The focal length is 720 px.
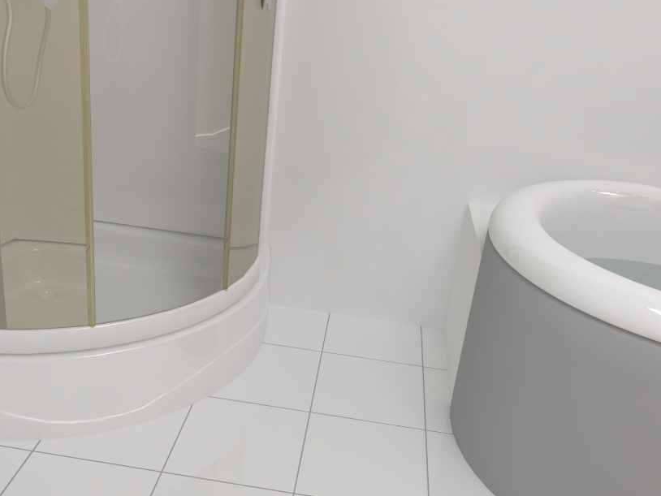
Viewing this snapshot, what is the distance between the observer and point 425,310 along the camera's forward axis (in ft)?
8.48

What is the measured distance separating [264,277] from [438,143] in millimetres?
710

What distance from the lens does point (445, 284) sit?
2539 millimetres

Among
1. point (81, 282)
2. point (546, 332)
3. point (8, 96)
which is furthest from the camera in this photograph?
point (81, 282)

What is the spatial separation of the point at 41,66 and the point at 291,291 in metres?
1.31

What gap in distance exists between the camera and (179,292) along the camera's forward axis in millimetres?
2412

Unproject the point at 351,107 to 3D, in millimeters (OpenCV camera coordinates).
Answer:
(66, -454, 2324)

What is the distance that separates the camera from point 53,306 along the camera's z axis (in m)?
1.73

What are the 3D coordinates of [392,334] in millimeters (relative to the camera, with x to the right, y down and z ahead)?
(217, 304, 2532)

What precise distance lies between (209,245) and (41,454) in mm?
933

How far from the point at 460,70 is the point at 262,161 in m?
0.69

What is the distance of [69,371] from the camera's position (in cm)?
179

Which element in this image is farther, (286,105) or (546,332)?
(286,105)

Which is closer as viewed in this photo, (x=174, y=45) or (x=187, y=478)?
(x=187, y=478)

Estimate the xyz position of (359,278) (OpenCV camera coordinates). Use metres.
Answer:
(0.10, 0.11, 2.56)

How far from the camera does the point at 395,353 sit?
2.42m

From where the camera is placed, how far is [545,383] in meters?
1.65

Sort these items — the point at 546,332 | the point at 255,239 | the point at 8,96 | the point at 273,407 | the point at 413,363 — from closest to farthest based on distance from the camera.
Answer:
the point at 8,96 < the point at 546,332 < the point at 273,407 < the point at 255,239 < the point at 413,363

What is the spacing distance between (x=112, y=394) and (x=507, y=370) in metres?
1.01

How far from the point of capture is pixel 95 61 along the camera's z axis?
7.64 feet

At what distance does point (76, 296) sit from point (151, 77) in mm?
898

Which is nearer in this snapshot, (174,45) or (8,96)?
(8,96)

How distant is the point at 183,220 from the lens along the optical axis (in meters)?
2.52
